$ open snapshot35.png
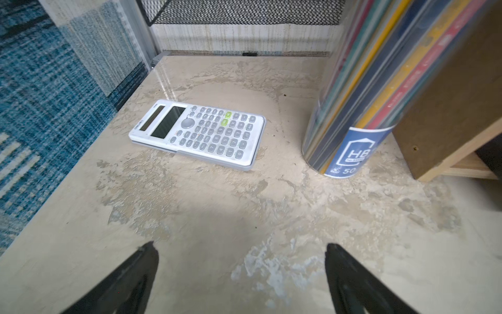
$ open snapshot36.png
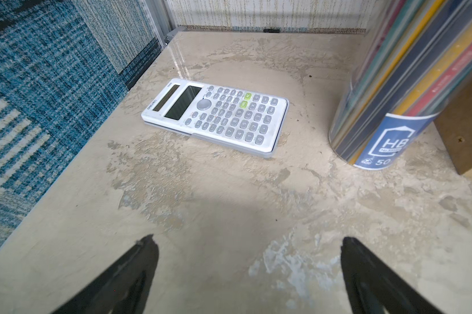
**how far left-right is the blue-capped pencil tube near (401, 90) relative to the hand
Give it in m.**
right 0.097 m

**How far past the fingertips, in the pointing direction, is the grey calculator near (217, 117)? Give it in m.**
around 0.149 m

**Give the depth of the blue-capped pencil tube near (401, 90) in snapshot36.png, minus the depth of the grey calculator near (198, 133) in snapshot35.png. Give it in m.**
-0.102 m

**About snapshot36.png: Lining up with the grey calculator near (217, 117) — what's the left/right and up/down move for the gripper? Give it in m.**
left 0.040 m and up 0.006 m

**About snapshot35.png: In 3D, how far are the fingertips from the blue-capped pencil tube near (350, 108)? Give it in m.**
around 0.121 m

